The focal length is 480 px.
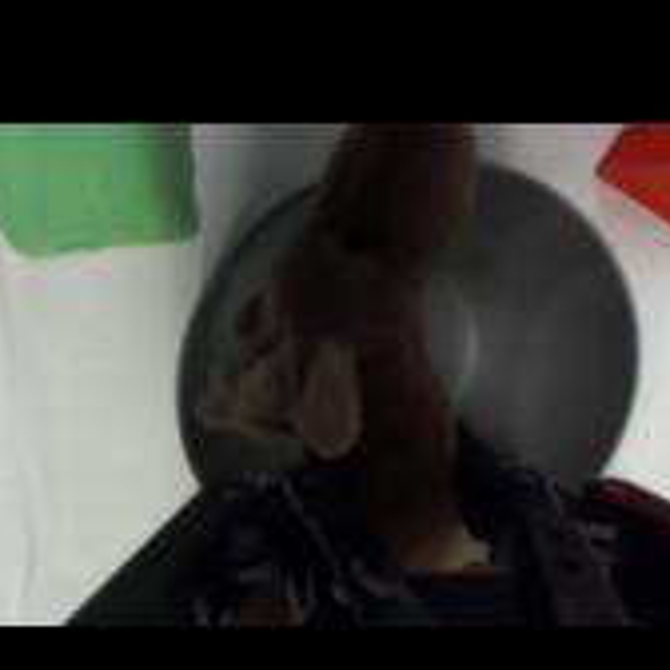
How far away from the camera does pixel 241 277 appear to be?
0.688 feet

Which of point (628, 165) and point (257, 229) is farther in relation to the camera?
point (628, 165)

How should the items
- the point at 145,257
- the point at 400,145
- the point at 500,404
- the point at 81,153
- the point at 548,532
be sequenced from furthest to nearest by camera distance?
the point at 500,404, the point at 145,257, the point at 81,153, the point at 400,145, the point at 548,532

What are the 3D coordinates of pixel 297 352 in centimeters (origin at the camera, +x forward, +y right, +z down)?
(11.8, -0.9, 0.5)

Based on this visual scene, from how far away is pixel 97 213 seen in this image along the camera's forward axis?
191 mm

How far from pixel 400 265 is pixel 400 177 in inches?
0.86

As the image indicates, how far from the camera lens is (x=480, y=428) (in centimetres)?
24.8

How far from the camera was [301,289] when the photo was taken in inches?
4.85

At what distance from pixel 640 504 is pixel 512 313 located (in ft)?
0.456

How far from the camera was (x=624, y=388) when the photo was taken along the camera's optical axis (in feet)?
0.686

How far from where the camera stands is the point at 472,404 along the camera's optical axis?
251mm

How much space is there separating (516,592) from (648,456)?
247 mm

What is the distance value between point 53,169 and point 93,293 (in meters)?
0.064

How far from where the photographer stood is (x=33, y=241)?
0.656 ft

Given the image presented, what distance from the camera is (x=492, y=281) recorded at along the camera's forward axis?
235mm

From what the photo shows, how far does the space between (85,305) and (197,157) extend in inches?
3.38

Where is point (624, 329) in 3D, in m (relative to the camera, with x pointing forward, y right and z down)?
(0.204, 0.116, -0.002)

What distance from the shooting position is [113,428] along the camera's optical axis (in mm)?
238

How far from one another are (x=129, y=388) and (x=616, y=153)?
0.253 meters

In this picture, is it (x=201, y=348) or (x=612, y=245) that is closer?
(x=201, y=348)

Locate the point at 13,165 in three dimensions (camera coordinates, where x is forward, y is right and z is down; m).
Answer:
(0.173, -0.115, -0.061)

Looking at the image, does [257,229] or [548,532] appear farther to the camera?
[257,229]

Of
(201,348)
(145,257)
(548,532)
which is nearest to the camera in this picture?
(548,532)
